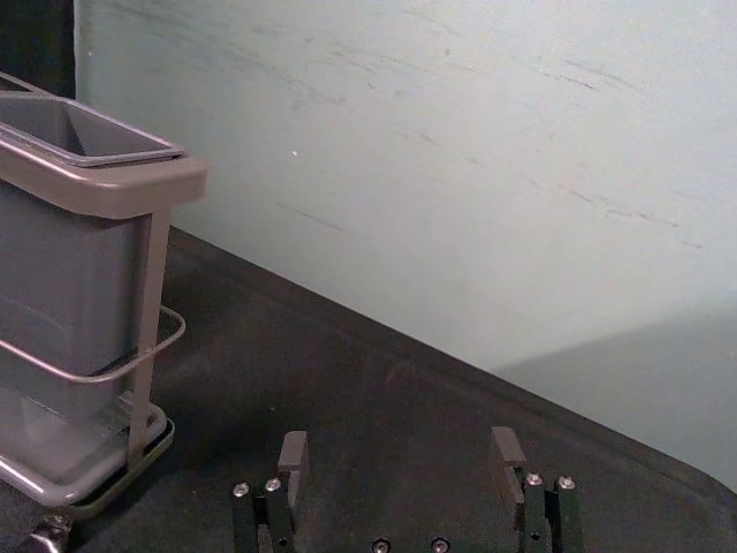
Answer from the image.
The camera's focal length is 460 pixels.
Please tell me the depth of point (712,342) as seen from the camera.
62.2 centimeters

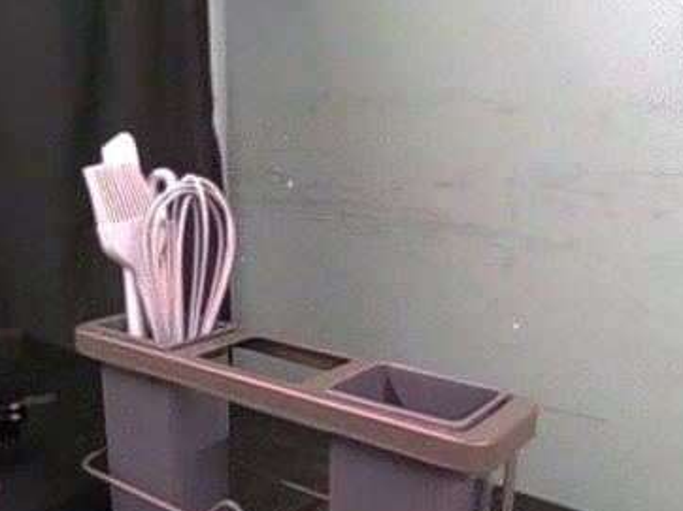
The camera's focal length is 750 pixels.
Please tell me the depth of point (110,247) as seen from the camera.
37.0 centimeters

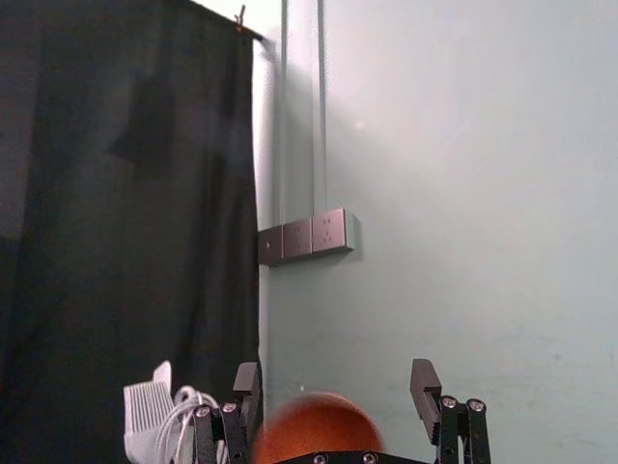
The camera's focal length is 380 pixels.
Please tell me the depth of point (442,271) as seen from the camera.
69.4 centimeters

